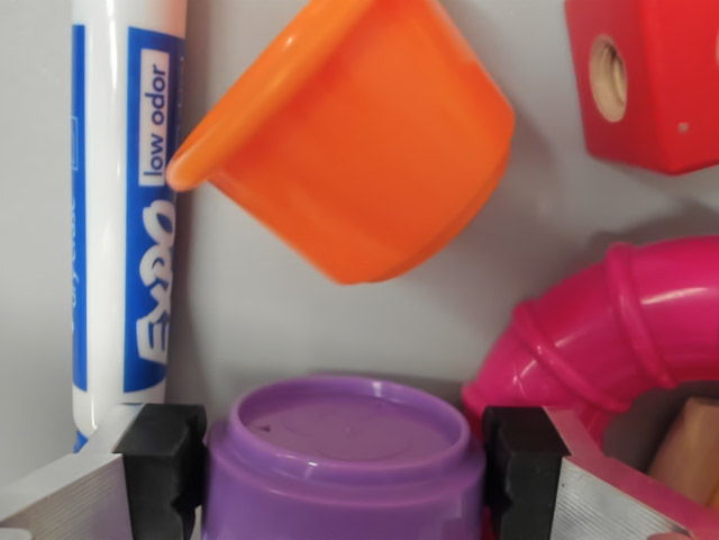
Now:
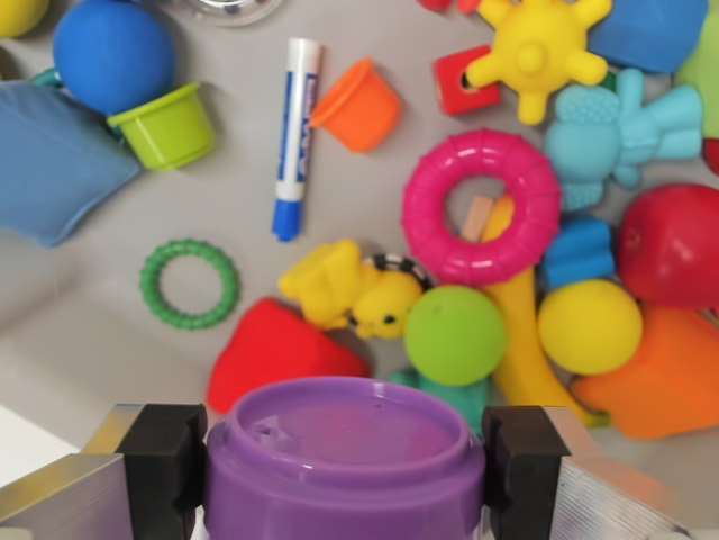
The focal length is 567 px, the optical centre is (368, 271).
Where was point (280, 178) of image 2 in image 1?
[80, 379]
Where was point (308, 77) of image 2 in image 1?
[142, 43]
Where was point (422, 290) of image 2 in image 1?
out of view
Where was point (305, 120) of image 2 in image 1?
[142, 199]
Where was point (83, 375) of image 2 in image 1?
out of view
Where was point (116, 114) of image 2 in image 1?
out of view
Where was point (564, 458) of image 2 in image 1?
on the gripper
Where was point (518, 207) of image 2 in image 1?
out of view
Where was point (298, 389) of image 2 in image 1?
moved
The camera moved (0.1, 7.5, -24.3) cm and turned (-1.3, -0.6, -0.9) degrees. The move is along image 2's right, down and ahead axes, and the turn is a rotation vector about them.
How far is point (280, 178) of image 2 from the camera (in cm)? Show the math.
Same point in image 1: (80, 379)
Lens distortion: small
Corrected for the turn = (80, 379) rotated by (1.3, 0.6, 0.9) degrees = (87, 361)
Shift in x = 87 - 280 = -193 px
Pixels from centre = 87 - 368 = -281 px
Depth = (focal length * move right - pixels from centre * move ahead) / shift = (567 * 0.1 - (-281) * (-24.3)) / (-193) = (56.7 - 6828.3) / (-193) = -6771.6 / (-193) = 35.1 cm
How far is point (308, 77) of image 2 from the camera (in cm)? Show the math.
Same point in image 1: (142, 43)
Lens distortion: small
Corrected for the turn = (142, 43) rotated by (1.3, 0.6, 0.9) degrees = (150, 25)
Shift in x = 150 - 308 = -158 px
Pixels from centre = 150 - 368 = -218 px
Depth = (focal length * move right - pixels from centre * move ahead) / shift = (567 * 0.1 - (-218) * (-24.3)) / (-158) = (56.7 - 5297.4) / (-158) = -5240.7 / (-158) = 33.2 cm
